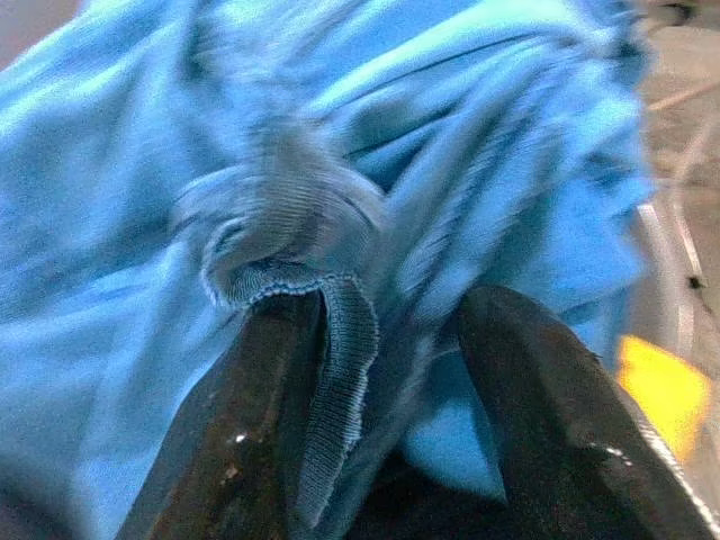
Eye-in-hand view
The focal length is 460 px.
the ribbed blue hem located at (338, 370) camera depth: 9 centimetres
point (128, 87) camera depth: 9 centimetres
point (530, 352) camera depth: 7 centimetres
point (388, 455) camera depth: 11 centimetres
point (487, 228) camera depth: 10 centimetres
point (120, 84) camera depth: 9 centimetres
